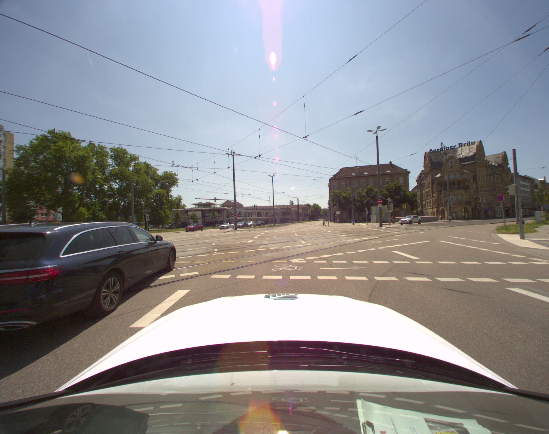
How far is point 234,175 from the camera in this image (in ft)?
122

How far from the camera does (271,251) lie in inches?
377

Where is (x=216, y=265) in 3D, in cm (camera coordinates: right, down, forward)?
(-198, 158, 663)

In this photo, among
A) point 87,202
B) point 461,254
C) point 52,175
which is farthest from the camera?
point 87,202

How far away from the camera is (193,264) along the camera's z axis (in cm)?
703

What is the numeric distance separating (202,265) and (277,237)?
11.1 m

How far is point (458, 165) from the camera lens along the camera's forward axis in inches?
2605

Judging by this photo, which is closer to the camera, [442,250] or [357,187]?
[442,250]

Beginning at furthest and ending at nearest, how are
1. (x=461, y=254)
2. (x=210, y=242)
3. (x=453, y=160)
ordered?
(x=453, y=160), (x=210, y=242), (x=461, y=254)

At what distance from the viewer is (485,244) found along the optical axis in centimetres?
1018

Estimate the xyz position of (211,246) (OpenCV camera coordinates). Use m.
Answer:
(-3.92, 1.80, 12.01)

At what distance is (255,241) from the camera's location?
1422cm

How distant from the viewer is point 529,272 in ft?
17.5

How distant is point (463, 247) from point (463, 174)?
76186 millimetres

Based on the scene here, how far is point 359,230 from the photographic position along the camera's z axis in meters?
23.8

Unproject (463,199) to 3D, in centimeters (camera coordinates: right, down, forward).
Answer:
(5532, -465, 6120)

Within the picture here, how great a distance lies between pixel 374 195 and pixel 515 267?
6841 centimetres

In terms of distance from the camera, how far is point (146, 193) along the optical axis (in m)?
48.0

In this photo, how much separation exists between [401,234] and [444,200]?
6920 centimetres

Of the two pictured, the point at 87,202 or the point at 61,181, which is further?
the point at 87,202

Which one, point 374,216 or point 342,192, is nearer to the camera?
point 374,216

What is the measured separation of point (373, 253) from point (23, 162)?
199 feet

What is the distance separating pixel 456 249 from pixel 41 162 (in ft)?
198
